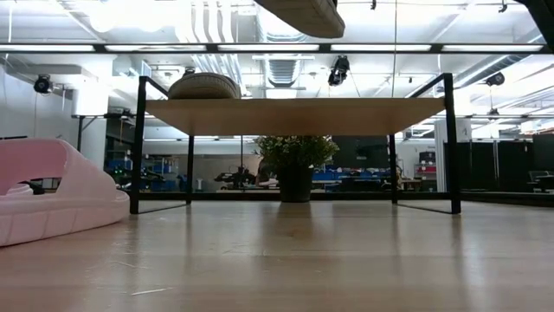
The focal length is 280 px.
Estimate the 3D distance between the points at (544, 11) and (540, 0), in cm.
1.7
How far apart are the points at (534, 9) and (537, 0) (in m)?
0.015
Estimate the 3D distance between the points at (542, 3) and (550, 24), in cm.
3.2
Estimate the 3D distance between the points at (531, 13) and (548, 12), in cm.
3.4
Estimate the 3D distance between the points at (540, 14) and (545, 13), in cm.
1.1
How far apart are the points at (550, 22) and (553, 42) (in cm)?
2.8
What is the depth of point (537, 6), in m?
0.417
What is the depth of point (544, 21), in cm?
41.5
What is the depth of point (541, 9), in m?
0.411
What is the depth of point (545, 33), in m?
0.420
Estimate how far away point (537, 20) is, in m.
0.425
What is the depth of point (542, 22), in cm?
41.9
